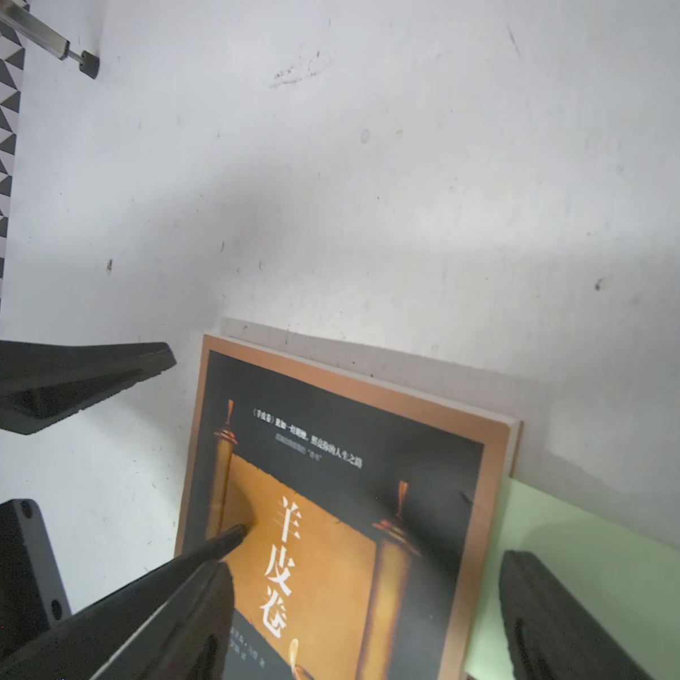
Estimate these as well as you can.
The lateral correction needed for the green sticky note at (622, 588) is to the right.
